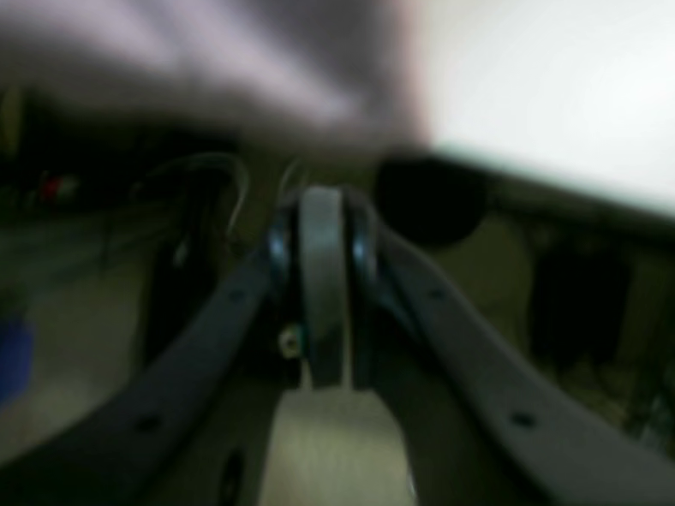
1. Check whether the distance from the camera to the surface at column 579, row 159 exceeds 20 cm. Answer yes or no.
no
2. Under 7 cm from the camera, the surface at column 277, row 16? Answer yes or no.
no
3. In this picture, how far from the camera is the surface at column 622, row 72 in centimetres? Answer in a sentence.
From the viewpoint of this photo, the surface at column 622, row 72 is 14.9 cm away.
4. Tell me the distance from the viewpoint to the surface at column 75, row 15. Use centimetres. Answer in a sentence.
The estimated depth of the surface at column 75, row 15 from the camera is 13.9 cm.
5. Tell me how far into the scene the surface at column 42, row 73 sits, measured from the camera. Use centimetres. Answer in a sentence.
The surface at column 42, row 73 appears at a camera distance of 15.0 cm.
6. What distance separates the surface at column 292, row 86 from the camera in centimetres? Answer in a sentence.
The scene depth at the surface at column 292, row 86 is 14.6 cm.
7. Tell me how far into the scene the surface at column 216, row 84 sits, measured from the camera. Use centimetres. Answer in a sentence.
The surface at column 216, row 84 sits 14.5 cm from the camera.
